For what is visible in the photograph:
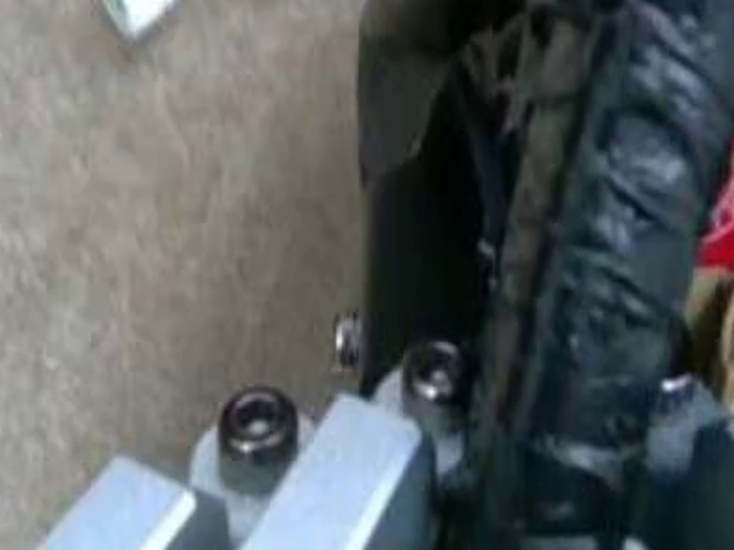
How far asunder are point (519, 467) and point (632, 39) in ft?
0.096

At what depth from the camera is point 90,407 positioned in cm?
32.3

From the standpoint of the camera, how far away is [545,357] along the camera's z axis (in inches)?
3.05

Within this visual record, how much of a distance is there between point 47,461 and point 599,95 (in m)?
0.279

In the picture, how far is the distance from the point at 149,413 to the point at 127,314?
28 millimetres

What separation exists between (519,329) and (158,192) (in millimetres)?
283

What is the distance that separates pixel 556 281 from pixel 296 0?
0.318m

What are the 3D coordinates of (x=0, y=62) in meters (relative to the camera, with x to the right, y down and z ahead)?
(-0.137, -0.060, 0.341)

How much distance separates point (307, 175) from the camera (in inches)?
14.27

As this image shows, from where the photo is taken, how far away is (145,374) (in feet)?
1.084

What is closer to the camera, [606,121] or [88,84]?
[606,121]

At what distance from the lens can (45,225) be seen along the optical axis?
33.3 cm

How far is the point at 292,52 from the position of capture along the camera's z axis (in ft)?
1.222

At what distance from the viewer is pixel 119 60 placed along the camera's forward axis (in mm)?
353

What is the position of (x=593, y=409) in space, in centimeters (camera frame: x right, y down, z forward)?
(1.9, 0.8, 7.8)

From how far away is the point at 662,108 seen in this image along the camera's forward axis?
7.4 centimetres

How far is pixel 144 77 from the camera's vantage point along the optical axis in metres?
0.354

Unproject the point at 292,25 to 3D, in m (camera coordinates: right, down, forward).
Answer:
(-0.031, -0.079, 0.375)

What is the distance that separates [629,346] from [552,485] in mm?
11
